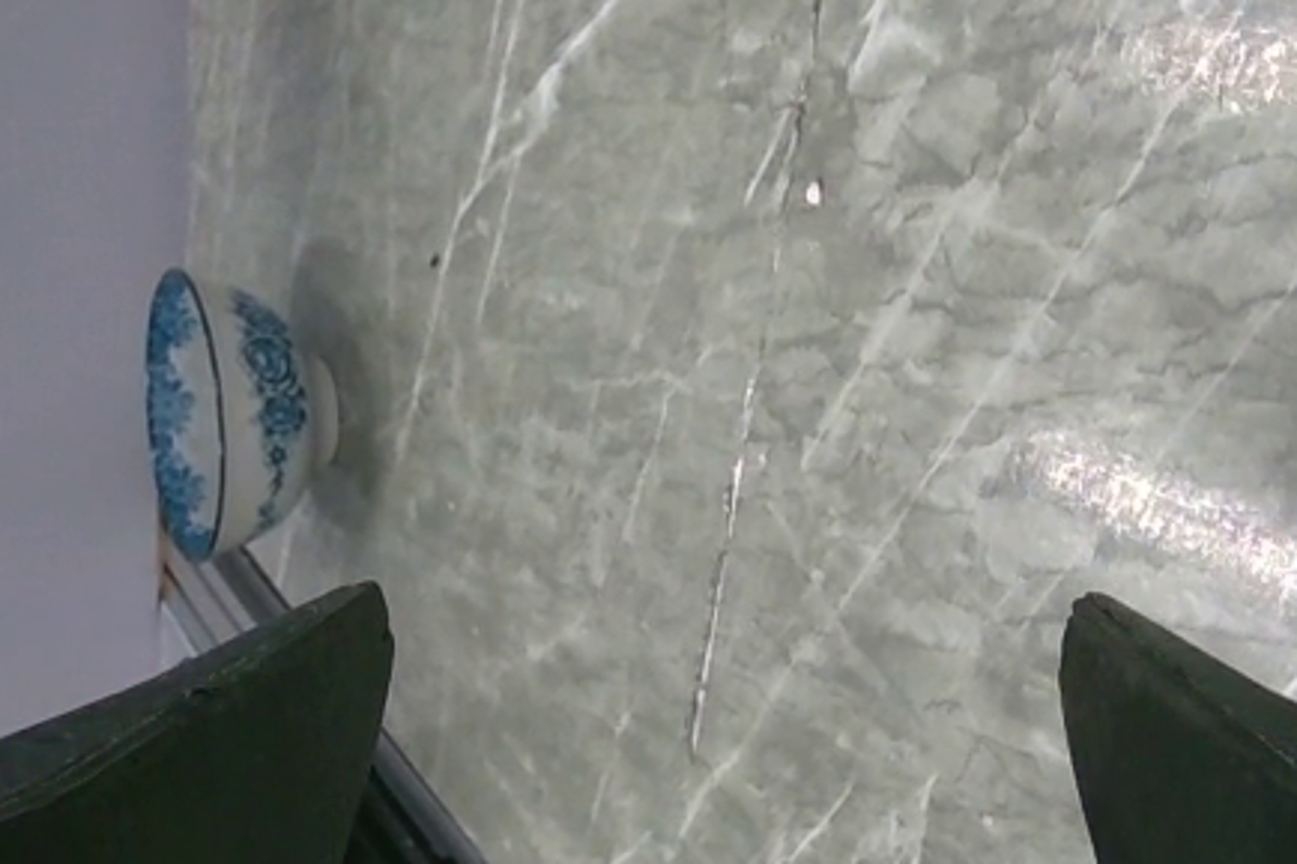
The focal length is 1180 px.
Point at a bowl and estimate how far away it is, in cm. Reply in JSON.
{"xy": [240, 402], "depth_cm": 43.4}
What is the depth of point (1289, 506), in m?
0.180
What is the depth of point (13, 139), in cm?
61.4
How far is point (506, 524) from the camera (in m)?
0.382
